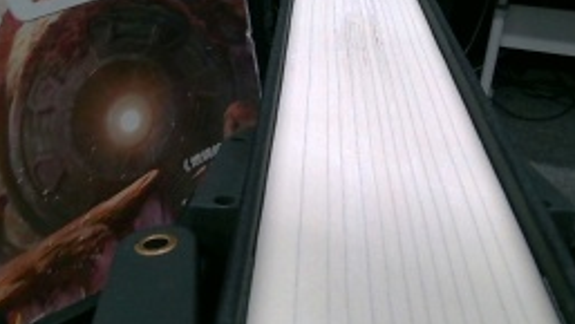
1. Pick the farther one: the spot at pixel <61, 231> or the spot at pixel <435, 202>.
Probably the spot at pixel <61, 231>.
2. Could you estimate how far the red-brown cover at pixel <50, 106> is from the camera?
Estimated at 176 mm.
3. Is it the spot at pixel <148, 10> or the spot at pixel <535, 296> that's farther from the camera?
That's the spot at pixel <148, 10>.
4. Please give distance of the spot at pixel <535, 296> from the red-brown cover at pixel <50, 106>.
Looks like 166 mm.
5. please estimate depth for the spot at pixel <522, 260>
It's 71 mm away.
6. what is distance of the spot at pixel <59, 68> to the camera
About 175 mm from the camera.
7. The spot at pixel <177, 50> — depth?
The spot at pixel <177, 50> sits about 205 mm away.
